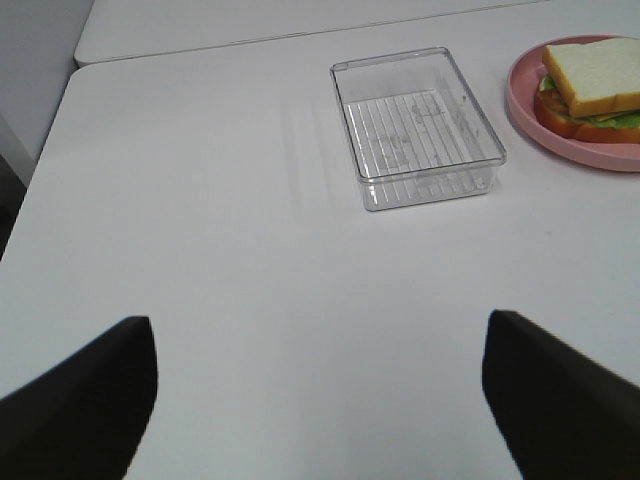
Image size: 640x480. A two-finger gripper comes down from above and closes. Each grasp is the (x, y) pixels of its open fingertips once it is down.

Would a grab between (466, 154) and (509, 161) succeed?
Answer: Yes

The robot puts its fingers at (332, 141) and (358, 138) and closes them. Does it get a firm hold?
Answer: Yes

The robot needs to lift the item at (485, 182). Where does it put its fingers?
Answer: [[436, 112], [485, 106]]

